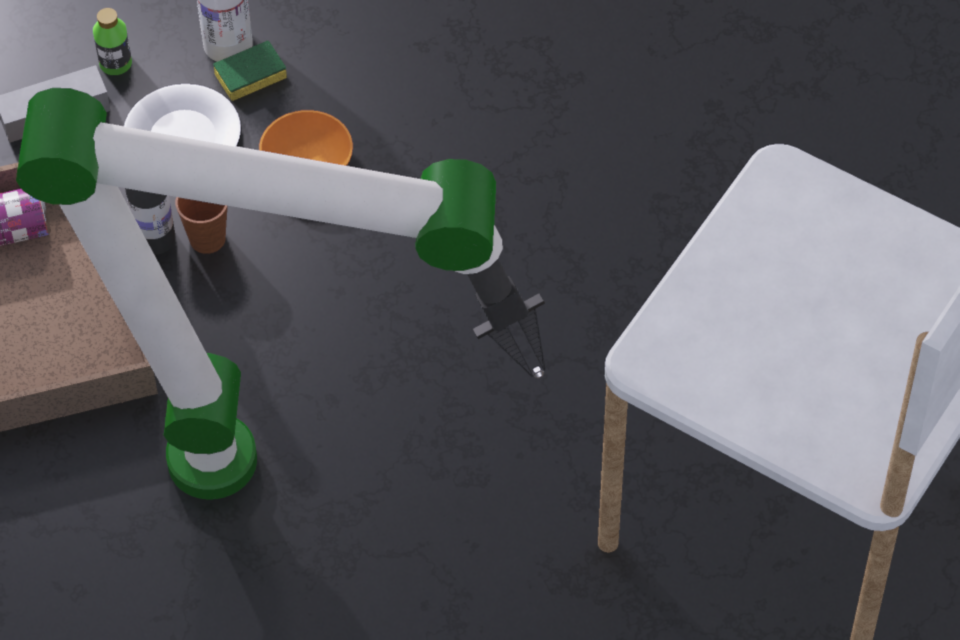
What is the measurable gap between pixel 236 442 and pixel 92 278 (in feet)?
1.23

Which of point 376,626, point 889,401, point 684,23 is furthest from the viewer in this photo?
point 684,23

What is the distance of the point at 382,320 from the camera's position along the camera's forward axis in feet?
13.39

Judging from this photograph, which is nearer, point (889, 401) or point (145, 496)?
point (889, 401)

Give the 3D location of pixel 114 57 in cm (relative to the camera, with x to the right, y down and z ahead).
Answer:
(-55.5, -39.9, 429.8)

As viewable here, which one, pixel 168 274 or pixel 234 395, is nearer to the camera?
pixel 234 395

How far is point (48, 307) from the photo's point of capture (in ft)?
13.43

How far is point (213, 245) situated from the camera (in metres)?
4.13

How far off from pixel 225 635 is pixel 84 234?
656mm

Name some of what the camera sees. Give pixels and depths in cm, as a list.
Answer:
- cup [203, 223]: 406.6 cm

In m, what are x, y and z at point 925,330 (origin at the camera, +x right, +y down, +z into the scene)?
(0.553, 0.013, 3.514)

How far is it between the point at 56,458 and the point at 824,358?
112.8 centimetres

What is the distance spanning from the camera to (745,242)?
3.59m

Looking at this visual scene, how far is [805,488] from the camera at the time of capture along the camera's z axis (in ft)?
11.15

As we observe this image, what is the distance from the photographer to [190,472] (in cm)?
390.3

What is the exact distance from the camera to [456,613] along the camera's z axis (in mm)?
3819

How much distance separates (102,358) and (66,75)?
0.49m

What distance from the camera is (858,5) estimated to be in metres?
4.40
